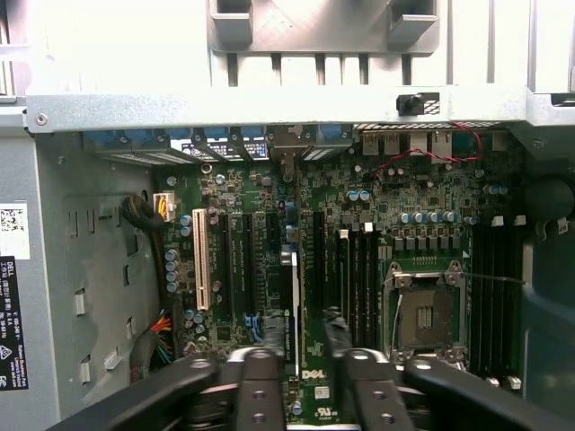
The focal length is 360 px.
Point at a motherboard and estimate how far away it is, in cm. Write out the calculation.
Pixel: (368, 231)
Edges: (169, 293), (501, 265)
Size in the image = sqrt((501 - 169)^2 + (293 - 265)^2) = 333 px
Actual size ≈ 29.8 cm
Distance = focal length * actual size / size in the image = 360 * 29.8 / 333 = 32.2 cm
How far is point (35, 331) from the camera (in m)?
0.165
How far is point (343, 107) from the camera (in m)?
0.156
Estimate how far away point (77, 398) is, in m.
0.185
